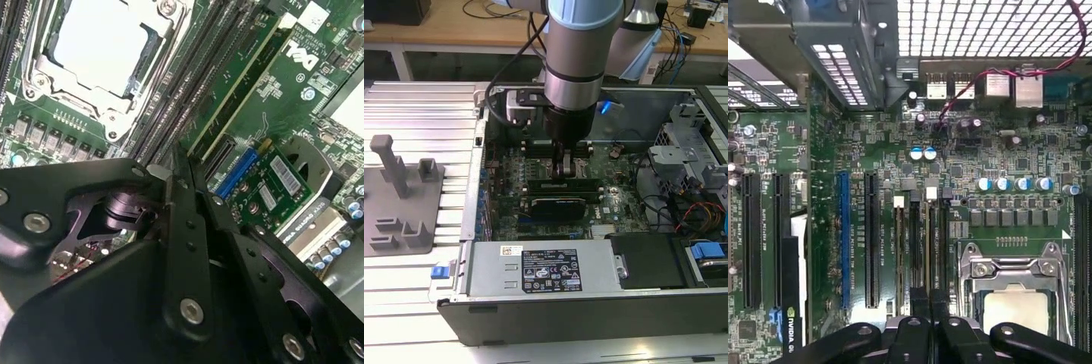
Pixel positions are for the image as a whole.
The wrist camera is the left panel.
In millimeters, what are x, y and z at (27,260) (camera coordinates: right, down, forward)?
(-35, 18, 66)

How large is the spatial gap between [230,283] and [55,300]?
0.051 m

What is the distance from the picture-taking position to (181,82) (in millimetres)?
179

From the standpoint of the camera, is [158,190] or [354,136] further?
[354,136]

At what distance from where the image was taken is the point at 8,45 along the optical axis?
0.533 feet

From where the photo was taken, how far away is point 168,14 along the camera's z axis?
0.157 metres

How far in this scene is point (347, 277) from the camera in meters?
0.246

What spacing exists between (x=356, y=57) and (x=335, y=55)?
0.013m

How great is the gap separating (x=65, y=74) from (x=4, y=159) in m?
0.081

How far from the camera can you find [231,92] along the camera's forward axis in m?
0.157

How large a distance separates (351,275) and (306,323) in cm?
17.2

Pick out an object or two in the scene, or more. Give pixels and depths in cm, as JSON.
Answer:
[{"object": "processor socket", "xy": [109, 45], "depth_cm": 16.1}]

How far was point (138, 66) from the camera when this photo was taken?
16.9cm

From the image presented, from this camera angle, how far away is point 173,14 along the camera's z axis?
15.8 centimetres

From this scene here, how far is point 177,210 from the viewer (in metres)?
0.102

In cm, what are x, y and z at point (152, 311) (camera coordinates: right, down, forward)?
(-0.6, 2.9, 6.6)

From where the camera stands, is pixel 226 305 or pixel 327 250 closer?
pixel 226 305

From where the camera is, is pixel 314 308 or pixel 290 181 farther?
pixel 290 181
